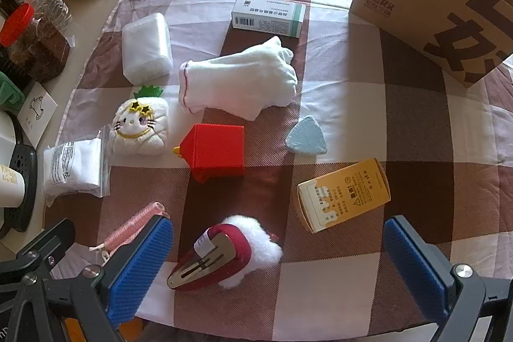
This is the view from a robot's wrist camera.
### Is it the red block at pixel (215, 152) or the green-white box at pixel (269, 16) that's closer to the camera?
The red block is closest.

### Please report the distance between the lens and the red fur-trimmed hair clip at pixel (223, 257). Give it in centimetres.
About 20 cm.

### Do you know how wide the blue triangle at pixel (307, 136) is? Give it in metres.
Best guess: 0.04 m.

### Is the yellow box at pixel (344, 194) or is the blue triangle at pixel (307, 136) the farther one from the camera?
The blue triangle lies farther out.

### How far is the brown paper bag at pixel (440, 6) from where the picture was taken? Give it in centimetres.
Close to 23 cm.

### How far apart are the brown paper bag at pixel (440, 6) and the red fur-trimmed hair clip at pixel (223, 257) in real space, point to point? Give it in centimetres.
~36 cm

